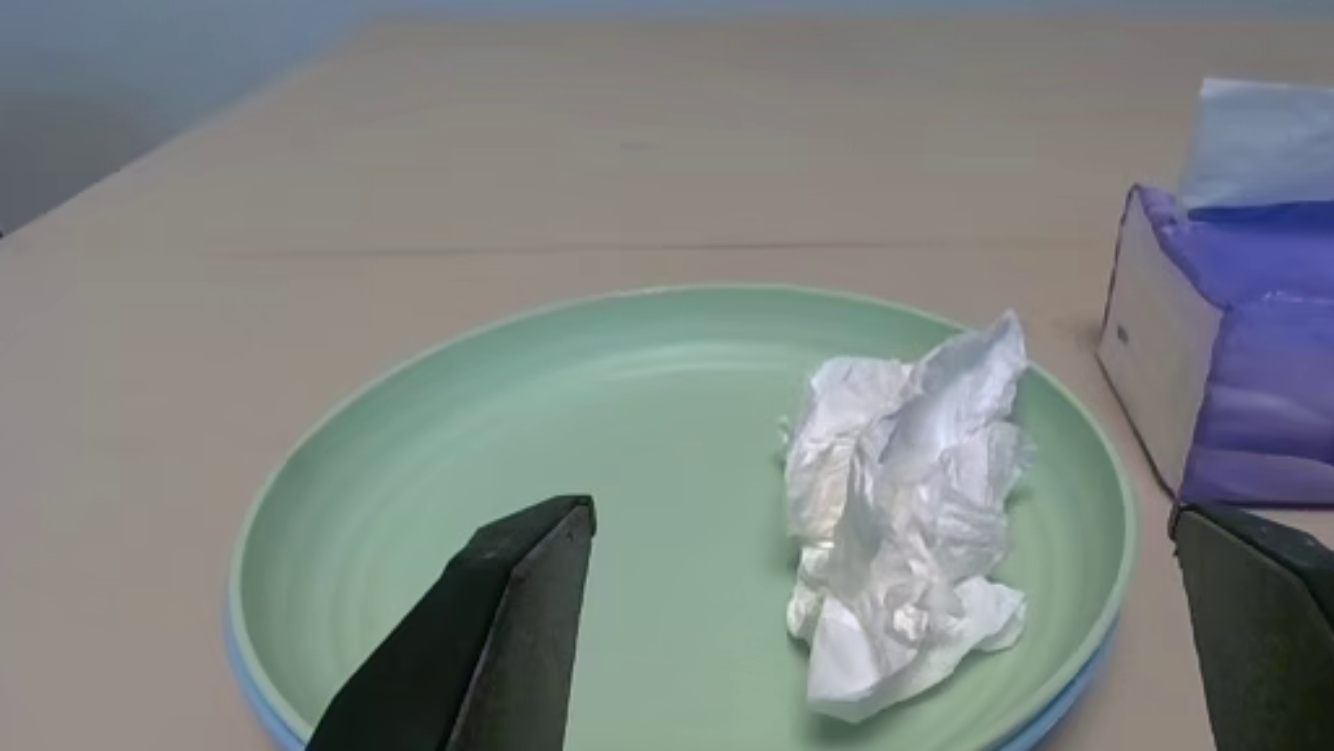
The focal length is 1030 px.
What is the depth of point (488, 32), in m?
0.887
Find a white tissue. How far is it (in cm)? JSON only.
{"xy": [905, 455], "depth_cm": 19.4}
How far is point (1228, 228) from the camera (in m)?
0.267
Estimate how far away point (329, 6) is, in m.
1.245
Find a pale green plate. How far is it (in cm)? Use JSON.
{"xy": [644, 402], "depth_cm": 28.7}
